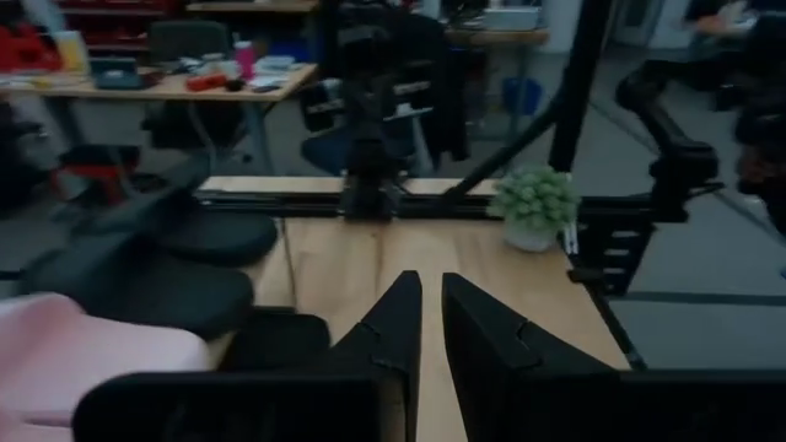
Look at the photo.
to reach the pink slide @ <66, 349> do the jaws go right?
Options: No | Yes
No
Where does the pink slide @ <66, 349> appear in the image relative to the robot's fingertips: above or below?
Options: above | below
below
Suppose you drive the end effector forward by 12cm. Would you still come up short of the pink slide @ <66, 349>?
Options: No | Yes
Yes
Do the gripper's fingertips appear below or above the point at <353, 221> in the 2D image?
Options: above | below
below
